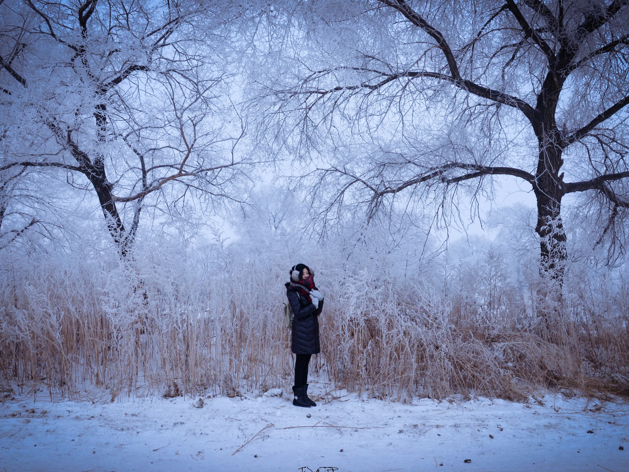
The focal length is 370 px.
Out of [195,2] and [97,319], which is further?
[195,2]

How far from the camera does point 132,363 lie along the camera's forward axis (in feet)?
13.6

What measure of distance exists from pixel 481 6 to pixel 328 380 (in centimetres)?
623

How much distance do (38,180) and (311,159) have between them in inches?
222

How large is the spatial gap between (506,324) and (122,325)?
16.3ft

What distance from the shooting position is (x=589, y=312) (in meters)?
5.11

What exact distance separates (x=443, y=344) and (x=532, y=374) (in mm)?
1173

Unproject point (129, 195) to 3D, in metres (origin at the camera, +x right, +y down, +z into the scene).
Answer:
(-3.51, -0.76, 7.14)

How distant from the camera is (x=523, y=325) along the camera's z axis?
5306 mm

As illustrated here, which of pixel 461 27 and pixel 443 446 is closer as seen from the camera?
pixel 443 446

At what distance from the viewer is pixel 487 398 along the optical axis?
397cm

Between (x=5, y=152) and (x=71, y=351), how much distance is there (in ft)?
12.0

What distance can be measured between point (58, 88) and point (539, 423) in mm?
7658

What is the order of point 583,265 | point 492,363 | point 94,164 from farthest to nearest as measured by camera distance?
point 94,164 → point 583,265 → point 492,363

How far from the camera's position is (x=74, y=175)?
7.98m

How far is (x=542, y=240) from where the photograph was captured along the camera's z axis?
600cm

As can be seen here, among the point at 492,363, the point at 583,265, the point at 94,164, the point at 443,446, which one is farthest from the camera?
the point at 94,164

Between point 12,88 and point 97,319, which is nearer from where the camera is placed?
point 97,319

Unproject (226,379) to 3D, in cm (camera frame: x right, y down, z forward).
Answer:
(-102, 166, 432)

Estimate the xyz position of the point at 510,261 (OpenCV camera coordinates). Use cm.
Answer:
(591, 77, 1112)

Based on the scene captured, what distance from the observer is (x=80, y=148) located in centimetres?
642

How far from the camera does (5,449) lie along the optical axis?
3032 millimetres

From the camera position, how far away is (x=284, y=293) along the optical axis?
5.18 metres
